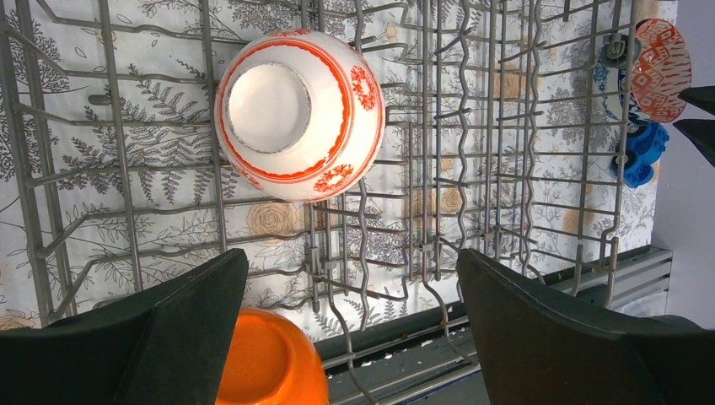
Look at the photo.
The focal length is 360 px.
Input: Which way, right or left, should you tell someone standing in front of the camera and facing it to turn so the dish rack at (502, 122) is straight ahead?
Output: left
Input: For someone being photographed and looking back at this camera, is the dish rack at (502, 122) on their right or left?
Output: left
